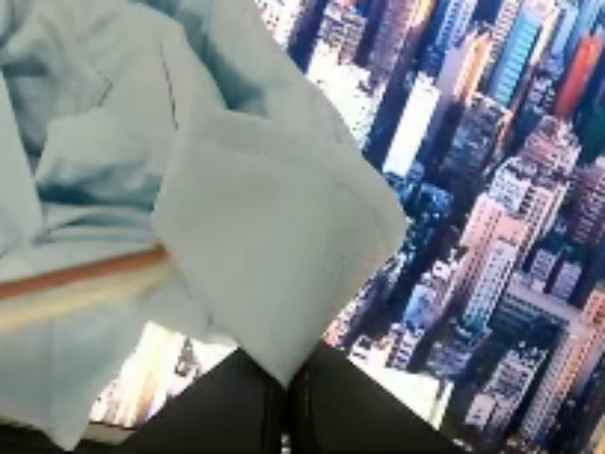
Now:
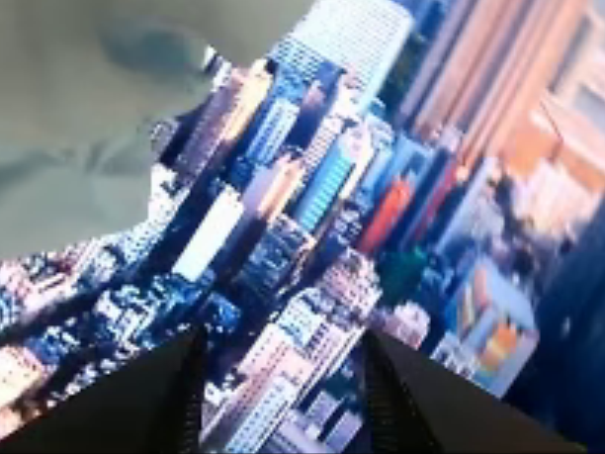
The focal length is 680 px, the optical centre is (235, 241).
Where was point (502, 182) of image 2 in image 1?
out of view
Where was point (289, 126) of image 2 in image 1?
[473, 3]
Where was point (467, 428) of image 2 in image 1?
on the gripper
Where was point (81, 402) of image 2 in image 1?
on the gripper
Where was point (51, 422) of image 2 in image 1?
on the gripper
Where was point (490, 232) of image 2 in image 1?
out of view
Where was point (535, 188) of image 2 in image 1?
out of view
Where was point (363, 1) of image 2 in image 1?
out of view
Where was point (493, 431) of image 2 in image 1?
on the gripper
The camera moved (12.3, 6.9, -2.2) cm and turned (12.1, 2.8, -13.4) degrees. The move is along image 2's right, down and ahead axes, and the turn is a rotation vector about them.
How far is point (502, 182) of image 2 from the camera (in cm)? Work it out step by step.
Same point in image 1: out of view, so can't triangulate
Depth by eye ~ 57.7 cm
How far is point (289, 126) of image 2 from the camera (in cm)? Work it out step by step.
Same point in image 1: (473, 3)
Lens distortion: small
Without the rotation = (473, 3) rotated by (-12.1, -2.8, 13.4) degrees = (457, 210)
Disparity in x = 457 - 289 = 168 px
Pixels from centre = 457 - 235 = 222 px
Depth = (focal length * move right - pixels from centre * move ahead) / disparity = (680 * 12.3 - 222 * (-2.2)) / 168 = (8364 - (-488.4)) / 168 = 8852.4 / 168 = 52.7 cm
